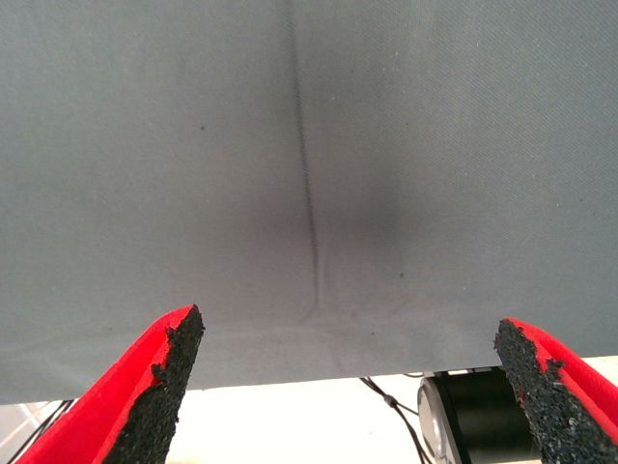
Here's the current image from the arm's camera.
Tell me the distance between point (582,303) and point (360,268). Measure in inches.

5.6 inches

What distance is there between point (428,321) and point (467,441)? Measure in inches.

14.6 inches

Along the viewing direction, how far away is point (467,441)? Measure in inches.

19.5 inches

